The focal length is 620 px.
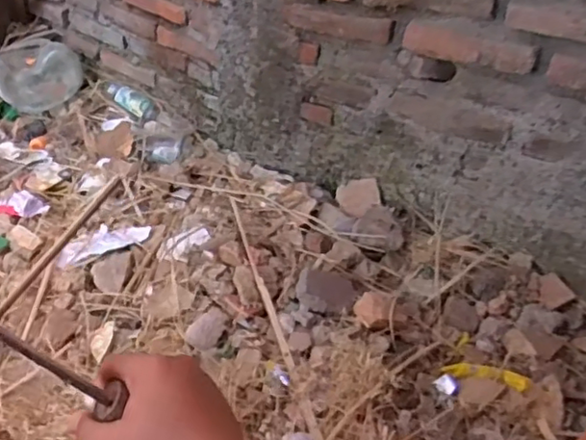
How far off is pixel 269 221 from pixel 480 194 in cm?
40.2

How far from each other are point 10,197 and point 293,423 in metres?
0.76

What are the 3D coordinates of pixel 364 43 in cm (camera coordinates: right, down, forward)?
(13.0, -33.2, 119.3)

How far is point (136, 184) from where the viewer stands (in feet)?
4.38

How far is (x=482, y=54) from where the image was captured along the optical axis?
110.0 cm

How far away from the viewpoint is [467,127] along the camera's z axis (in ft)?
3.87

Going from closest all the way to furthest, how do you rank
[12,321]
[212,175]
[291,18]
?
[12,321]
[291,18]
[212,175]

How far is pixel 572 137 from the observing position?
3.619ft

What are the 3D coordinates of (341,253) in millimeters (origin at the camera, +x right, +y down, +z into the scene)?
(86, 62, 1184)

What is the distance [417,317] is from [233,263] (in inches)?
13.23

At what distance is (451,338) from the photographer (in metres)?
1.10

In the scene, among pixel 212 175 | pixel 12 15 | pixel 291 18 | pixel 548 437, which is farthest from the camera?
pixel 12 15

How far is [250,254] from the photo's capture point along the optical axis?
3.852 feet

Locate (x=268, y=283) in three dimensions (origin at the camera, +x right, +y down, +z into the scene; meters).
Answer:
(-0.046, 0.114, 1.122)

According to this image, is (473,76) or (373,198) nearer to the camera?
(473,76)

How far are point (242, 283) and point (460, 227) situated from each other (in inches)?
18.09

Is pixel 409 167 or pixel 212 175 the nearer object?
pixel 409 167

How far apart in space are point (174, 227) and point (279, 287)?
26.0 cm

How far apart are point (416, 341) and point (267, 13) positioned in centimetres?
67.9

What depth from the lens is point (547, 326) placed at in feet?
3.62

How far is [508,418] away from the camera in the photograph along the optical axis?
0.95 metres

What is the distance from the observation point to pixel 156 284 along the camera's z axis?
3.651 ft
